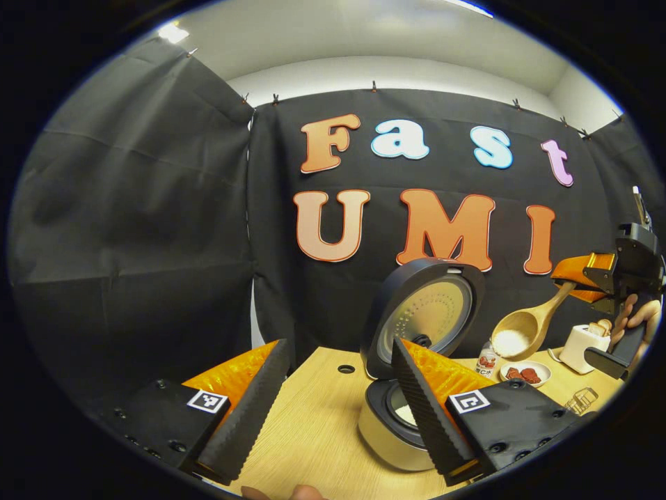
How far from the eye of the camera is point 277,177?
3.026ft

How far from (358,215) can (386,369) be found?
0.598 meters

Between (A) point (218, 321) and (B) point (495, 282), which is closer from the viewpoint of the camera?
(B) point (495, 282)

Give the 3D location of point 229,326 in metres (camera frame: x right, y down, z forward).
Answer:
(-0.413, 0.344, 0.767)

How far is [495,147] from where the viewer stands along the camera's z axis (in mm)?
615

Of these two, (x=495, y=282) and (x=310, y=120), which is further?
(x=310, y=120)

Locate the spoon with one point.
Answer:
(527, 330)

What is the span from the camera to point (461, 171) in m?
0.668

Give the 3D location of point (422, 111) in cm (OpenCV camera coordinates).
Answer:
(37.3, -66.2, 71.0)

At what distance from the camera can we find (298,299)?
3.055ft

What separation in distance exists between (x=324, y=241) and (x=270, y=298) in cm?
39.0

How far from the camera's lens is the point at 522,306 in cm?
58.7

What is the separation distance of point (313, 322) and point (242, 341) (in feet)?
1.103

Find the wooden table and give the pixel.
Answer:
[309,431]

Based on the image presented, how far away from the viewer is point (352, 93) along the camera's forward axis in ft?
2.634

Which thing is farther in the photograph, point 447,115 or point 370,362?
point 447,115

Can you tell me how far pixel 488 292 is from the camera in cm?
63.6

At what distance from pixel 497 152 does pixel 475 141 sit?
0.104 metres

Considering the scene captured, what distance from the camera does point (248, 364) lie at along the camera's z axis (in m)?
0.104
